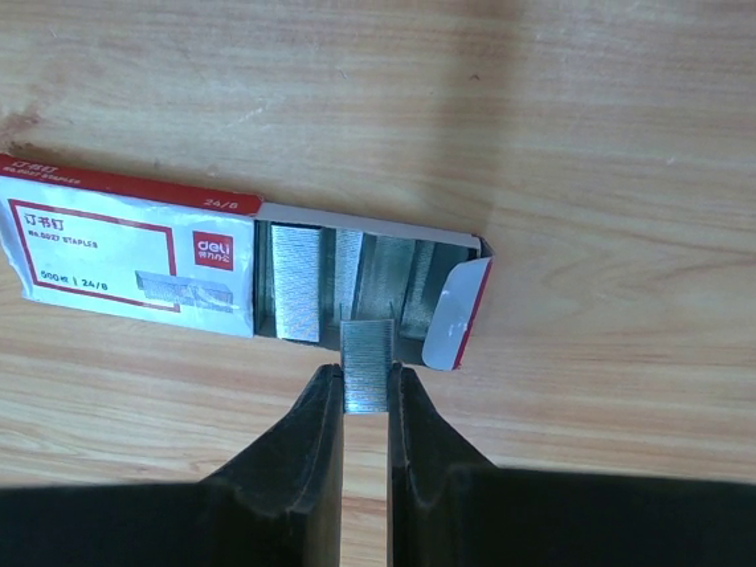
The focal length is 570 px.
**Question:** how wide would u say the silvery staple strip at (366, 335) is
[m]
**Answer:** 0.012 m

**Question:** Give an estimate of the overall length of the silvery staple strip at (366, 335). [m]
**Answer:** 0.022 m

**Question:** Please determine how far apart the box at (197, 257) and the silvery staple strip at (366, 335) are. [m]
**Answer:** 0.047 m

**Question:** Estimate depth: the box at (197, 257). [m]
**Answer:** 0.142 m

